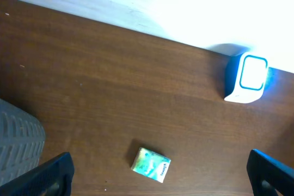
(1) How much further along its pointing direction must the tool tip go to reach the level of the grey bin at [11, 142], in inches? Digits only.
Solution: 3.7
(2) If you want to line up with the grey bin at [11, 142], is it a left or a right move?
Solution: left
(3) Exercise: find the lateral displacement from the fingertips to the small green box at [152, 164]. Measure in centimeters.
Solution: 2.1 left
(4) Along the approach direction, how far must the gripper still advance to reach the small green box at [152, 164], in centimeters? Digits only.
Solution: 21.4
